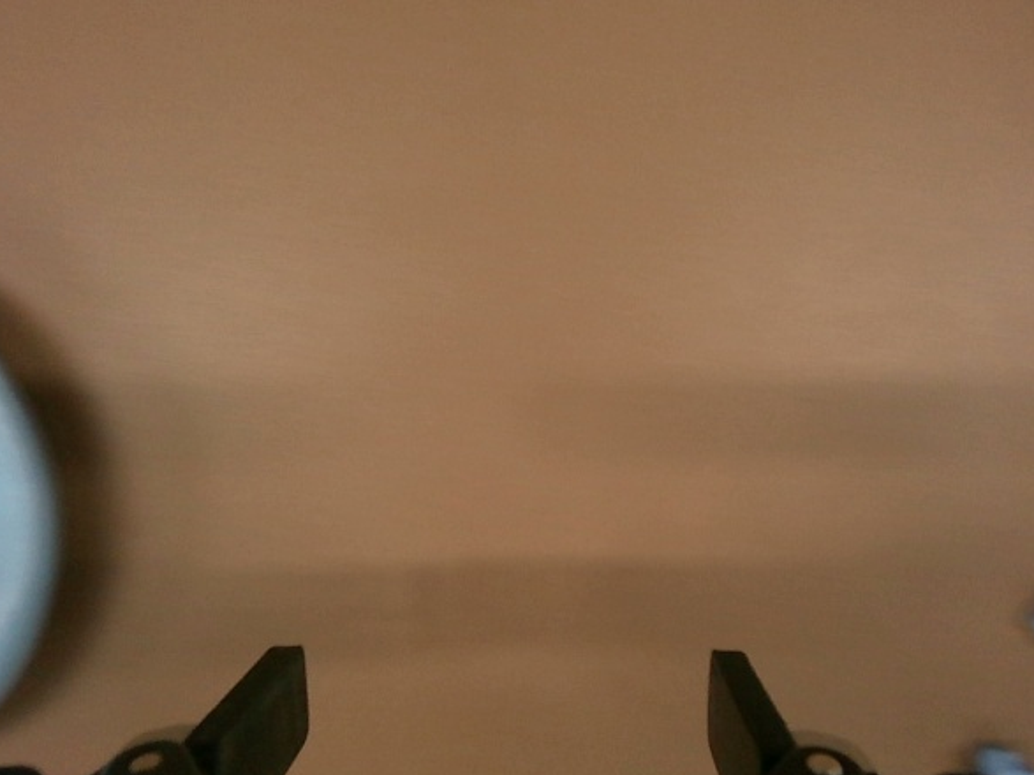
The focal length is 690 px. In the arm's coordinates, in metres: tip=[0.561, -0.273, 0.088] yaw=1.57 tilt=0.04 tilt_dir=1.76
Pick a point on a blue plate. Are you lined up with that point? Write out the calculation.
Blue plate: at (18, 492)
Spot straight below the gripper: (512, 573)
Gap right in the image ≈ -0.163 m
Gap up in the image ≈ 0.041 m
Image right, in the arm's axes = (cos(yaw), sin(yaw)) = (cos(1.57), sin(1.57)) = (0.001, 1.000)
Image up, in the arm's axes = (-sin(yaw), cos(yaw)) = (-1.000, 0.001)
Move = gap right × image right + gap up × image up = -0.163 × (0.001, 1.000) + 0.041 × (-1.000, 0.001) = (-0.041, -0.163) m
Target = tip + move = (0.561, -0.273) + (-0.041, -0.163) = (0.520, -0.436) m
Length of the move = √((-0.041)² + (-0.163)²) = 0.168 m
Lined up (within 0.02 m)? 0.168 ≥ 0.02, so no
